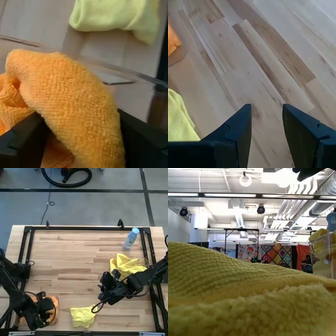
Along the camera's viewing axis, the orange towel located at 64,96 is 3 in out.
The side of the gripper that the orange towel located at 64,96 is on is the left.
